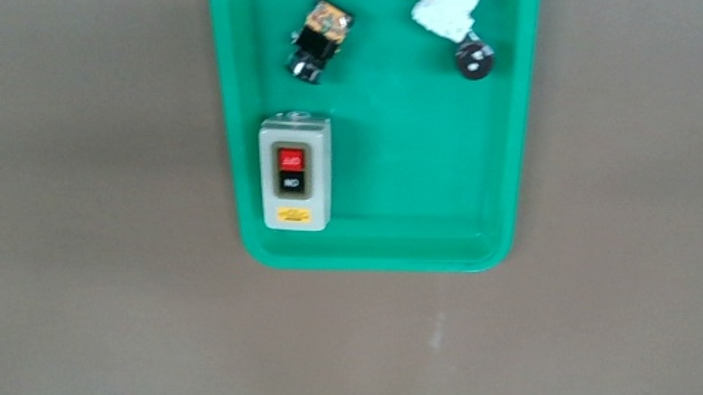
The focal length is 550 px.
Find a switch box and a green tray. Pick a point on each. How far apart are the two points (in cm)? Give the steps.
Switch box: pixel (295, 139), depth ≈ 46.5 cm
Green tray: pixel (428, 139), depth ≈ 51.2 cm
Gap across the image ≈ 11.7 cm
Depth gap = 51.2 - 46.5 = 4.7 cm
Distance = √(gap across the image² + depth gap²) = √(11.7² + 4.7²) = 12.6 cm
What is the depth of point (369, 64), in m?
0.483
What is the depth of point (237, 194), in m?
0.517
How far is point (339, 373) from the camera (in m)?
0.650
